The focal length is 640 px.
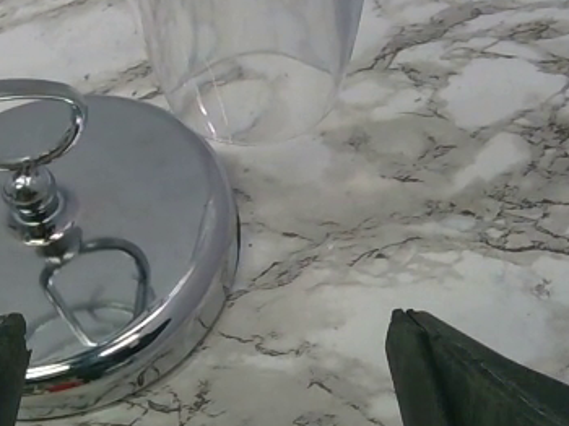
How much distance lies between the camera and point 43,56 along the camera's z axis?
332 mm

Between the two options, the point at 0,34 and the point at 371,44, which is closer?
the point at 371,44

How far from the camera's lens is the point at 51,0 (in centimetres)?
36.4

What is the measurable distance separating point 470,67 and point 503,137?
0.046 metres

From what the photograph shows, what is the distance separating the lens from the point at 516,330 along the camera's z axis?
22.6 centimetres

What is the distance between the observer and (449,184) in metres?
0.268

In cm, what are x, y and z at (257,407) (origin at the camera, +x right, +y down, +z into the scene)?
(-0.9, 6.6, 21.2)

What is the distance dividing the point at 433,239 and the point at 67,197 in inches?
5.58

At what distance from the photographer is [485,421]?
0.097 meters

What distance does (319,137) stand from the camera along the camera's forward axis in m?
0.287

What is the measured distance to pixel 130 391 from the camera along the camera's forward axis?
212 millimetres

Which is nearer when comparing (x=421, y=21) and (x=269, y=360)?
(x=269, y=360)

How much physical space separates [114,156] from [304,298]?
9.5 cm

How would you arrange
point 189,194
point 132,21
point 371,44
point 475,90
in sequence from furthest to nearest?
point 132,21
point 371,44
point 475,90
point 189,194

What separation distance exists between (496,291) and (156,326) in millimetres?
123

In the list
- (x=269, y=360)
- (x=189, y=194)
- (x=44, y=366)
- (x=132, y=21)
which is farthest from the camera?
(x=132, y=21)

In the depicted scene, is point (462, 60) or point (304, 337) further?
point (462, 60)

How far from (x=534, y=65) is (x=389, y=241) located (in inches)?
4.90

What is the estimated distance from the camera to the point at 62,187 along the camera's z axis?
0.243 m

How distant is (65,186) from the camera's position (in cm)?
24.5

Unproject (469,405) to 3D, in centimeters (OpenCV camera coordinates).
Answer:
(3.0, 3.1, 10.3)

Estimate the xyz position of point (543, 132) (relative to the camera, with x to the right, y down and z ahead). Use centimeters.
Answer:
(11.1, -3.4, 28.3)
